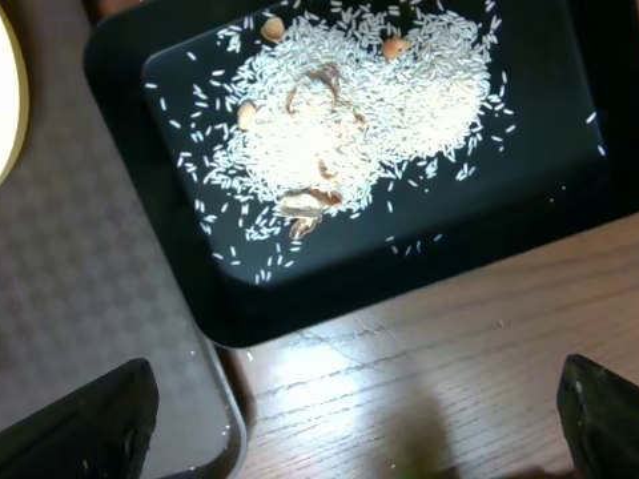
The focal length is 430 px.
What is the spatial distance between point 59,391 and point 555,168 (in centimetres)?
35.6

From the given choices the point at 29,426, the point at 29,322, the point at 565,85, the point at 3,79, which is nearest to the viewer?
the point at 29,426

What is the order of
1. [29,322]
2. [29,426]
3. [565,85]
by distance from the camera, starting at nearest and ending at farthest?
[29,426] < [565,85] < [29,322]

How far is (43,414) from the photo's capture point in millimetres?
73

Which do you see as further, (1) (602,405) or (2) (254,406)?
(2) (254,406)

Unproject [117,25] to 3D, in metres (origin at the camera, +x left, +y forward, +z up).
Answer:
(0.102, 0.225, 0.109)

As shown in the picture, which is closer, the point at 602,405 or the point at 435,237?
the point at 602,405

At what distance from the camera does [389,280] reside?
0.852ft

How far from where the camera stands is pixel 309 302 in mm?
270

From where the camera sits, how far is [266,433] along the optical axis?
0.994ft

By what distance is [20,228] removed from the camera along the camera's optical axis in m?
0.284

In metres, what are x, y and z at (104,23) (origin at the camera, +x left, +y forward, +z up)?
(0.106, 0.219, 0.107)

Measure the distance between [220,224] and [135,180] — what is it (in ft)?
0.182

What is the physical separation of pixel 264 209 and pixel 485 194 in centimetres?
13.6

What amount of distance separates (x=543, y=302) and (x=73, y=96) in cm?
31.8

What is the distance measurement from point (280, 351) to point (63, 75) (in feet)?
0.705

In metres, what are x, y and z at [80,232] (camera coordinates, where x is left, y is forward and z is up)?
(0.150, 0.282, 0.005)

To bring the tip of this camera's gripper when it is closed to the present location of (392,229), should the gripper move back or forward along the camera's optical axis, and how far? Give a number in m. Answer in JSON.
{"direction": "forward", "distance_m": 0.172}

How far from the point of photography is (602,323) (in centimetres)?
27.1

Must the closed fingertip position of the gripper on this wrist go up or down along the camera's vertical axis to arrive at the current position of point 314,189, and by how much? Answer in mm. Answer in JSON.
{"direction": "up", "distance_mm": 65}

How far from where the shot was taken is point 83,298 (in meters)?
0.290

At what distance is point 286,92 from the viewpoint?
0.254 metres

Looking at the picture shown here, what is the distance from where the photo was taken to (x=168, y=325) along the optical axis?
0.289m

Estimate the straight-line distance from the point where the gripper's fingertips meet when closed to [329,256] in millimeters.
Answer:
179

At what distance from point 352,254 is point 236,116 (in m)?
0.109

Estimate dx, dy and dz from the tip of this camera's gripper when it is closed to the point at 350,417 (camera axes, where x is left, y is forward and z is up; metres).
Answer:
(-0.016, 0.201, -0.088)
